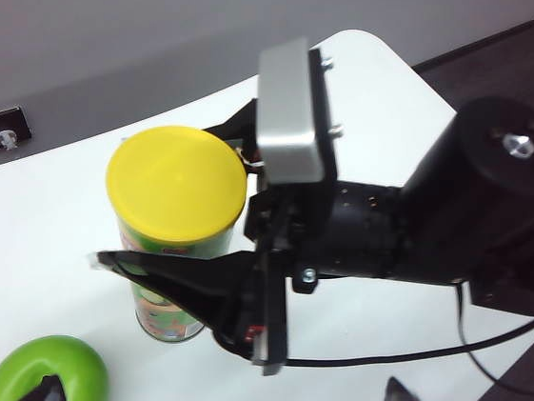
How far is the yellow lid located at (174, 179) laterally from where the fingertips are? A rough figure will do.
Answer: Left by 4 cm
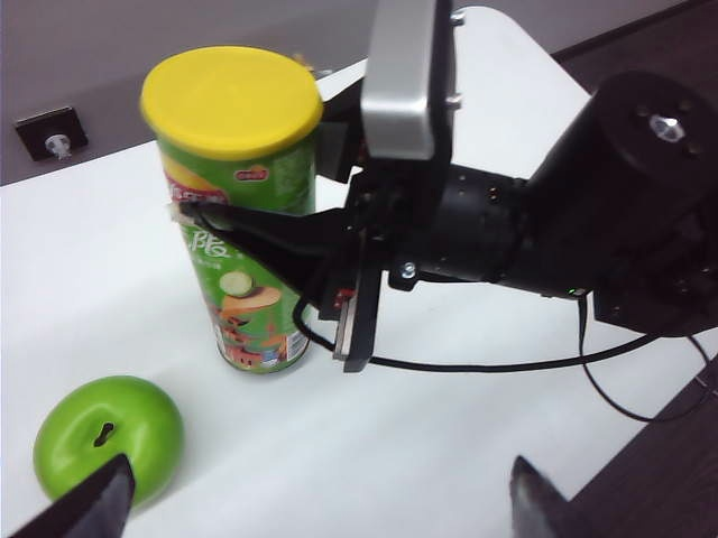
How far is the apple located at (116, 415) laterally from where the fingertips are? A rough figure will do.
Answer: Left by 14 cm
